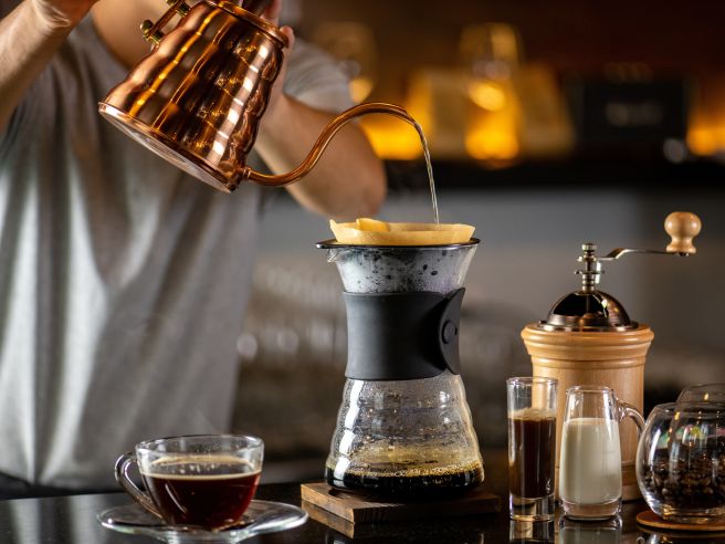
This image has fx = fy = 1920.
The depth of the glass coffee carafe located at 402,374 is 5.1 feet.
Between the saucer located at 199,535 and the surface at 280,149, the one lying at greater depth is the surface at 280,149.
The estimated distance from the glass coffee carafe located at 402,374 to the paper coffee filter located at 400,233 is 0.4 feet.
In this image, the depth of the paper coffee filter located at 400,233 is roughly 5.0 feet.
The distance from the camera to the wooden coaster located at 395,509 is 5.0 feet.
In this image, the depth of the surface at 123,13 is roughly 6.6 feet.
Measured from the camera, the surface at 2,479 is 6.7 feet away.
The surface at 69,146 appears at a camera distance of 6.9 feet.
